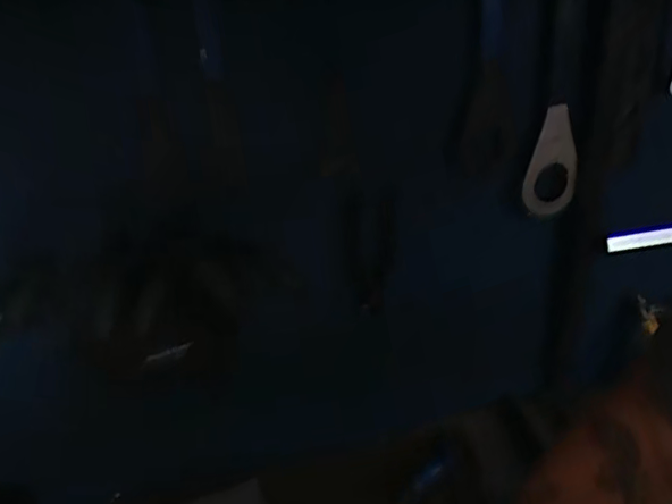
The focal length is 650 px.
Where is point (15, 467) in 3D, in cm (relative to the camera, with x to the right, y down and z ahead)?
(-33.8, 22.8, 70.5)

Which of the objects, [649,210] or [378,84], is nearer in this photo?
[378,84]

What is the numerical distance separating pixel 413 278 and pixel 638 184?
0.282 meters

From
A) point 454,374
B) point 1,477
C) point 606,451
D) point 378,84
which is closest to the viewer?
point 606,451

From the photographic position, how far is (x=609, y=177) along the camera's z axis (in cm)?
72.3

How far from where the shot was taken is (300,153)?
0.709 m

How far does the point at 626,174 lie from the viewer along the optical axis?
0.724 metres

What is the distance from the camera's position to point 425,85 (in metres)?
0.669

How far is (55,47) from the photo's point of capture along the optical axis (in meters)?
0.504

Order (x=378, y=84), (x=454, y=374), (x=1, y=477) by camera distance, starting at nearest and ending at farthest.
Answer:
1. (x=378, y=84)
2. (x=1, y=477)
3. (x=454, y=374)

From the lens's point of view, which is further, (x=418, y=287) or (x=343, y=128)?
(x=418, y=287)

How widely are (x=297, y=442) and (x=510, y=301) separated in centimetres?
31.5

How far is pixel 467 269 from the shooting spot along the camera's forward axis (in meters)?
0.763

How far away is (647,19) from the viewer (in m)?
0.668

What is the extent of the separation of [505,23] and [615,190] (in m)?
0.236

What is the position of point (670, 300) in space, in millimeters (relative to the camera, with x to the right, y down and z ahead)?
(438, 63, 821)

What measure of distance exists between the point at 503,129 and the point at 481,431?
14.37 inches

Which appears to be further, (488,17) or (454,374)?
(454,374)

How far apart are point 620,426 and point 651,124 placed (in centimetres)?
44.5

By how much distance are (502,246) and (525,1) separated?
26.7 centimetres

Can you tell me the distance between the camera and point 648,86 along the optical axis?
2.279ft

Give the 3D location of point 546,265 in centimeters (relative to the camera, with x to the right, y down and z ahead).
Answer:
(25.3, 1.6, 76.4)

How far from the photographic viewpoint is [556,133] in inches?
27.11
